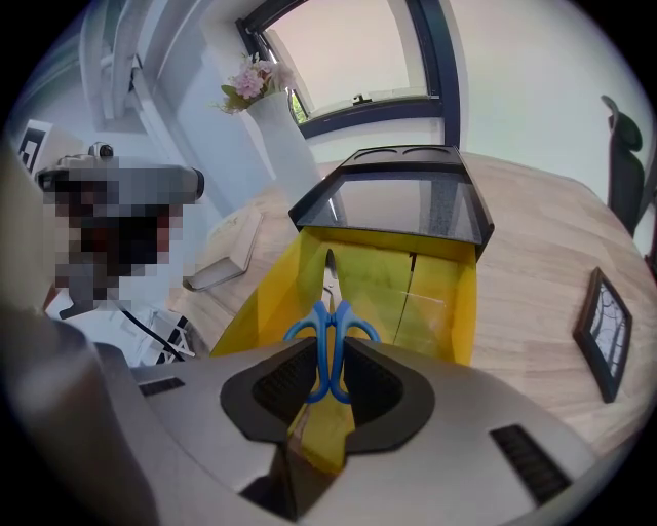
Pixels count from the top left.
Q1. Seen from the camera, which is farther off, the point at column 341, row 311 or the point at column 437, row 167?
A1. the point at column 437, row 167

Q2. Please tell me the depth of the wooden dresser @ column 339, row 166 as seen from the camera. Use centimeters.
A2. no wooden dresser in this image

